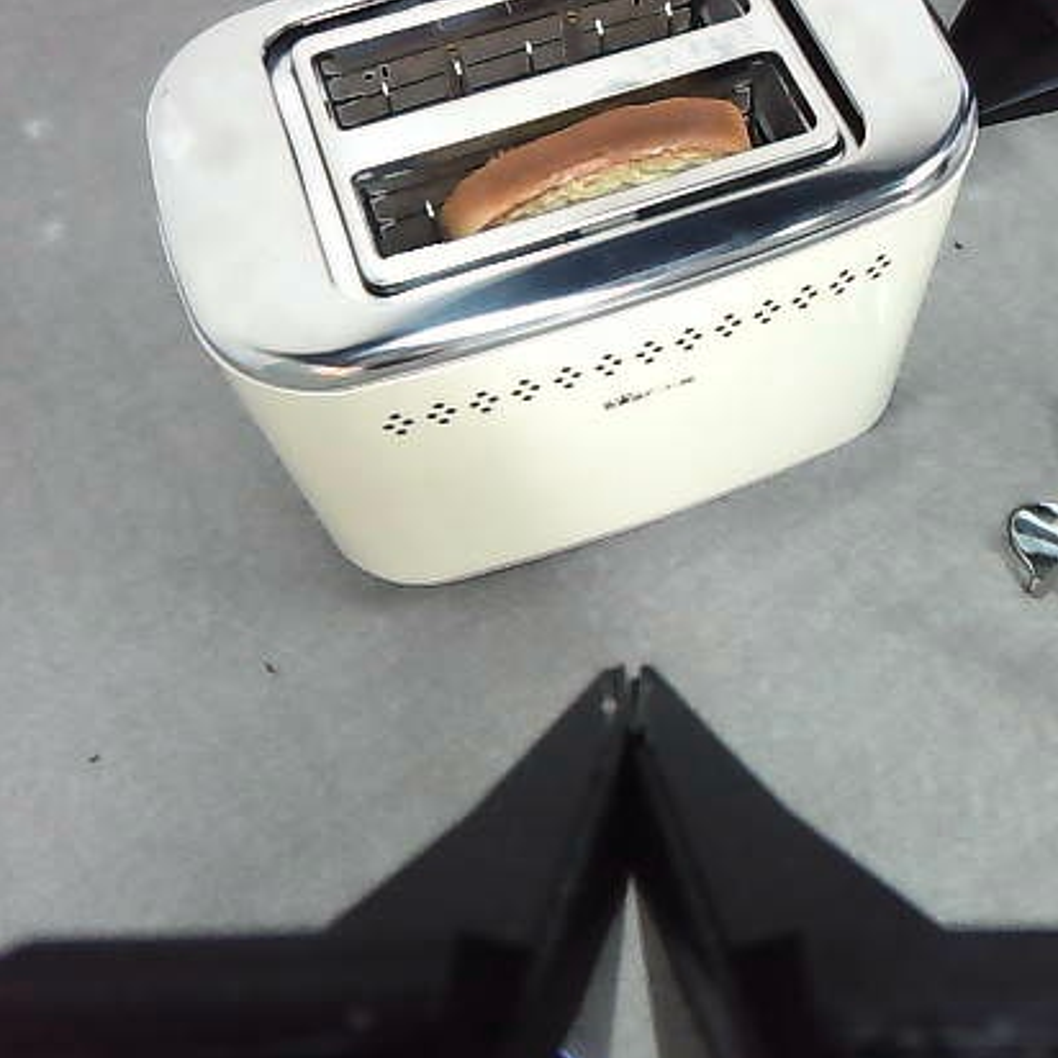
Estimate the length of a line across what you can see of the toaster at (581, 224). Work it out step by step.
Real size ≈ 22.9 cm
Endpoints: (205, 340), (970, 105)
Apparent size = √((970 − 205)² + (340 − 105)²) = 800 px
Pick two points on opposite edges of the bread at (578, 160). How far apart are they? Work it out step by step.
Real size ≈ 9.4 cm
Endpoints: (444, 204), (738, 110)
Apparent size = √((738 − 444)² + (204 − 110)²) = 309 px
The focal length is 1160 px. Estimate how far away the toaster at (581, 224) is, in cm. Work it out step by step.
Depth = focal length × real size ÷ apparent size = 1160 × 22.9 ÷ 800 = 33.2 cm
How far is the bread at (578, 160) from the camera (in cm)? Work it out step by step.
Depth = focal length × real size ÷ apparent size = 1160 × 9.4 ÷ 309 = 35.3 cm
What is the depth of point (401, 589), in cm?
48.2
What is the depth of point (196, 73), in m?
0.358
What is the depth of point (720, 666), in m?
0.462
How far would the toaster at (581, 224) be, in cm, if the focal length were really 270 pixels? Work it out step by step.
Depth = focal length × real size ÷ apparent size = 270 × 22.9 ÷ 800 = 7.7 cm
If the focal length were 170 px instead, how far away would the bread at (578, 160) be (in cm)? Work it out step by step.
Depth = focal length × real size ÷ apparent size = 170 × 9.4 ÷ 309 = 5.2 cm
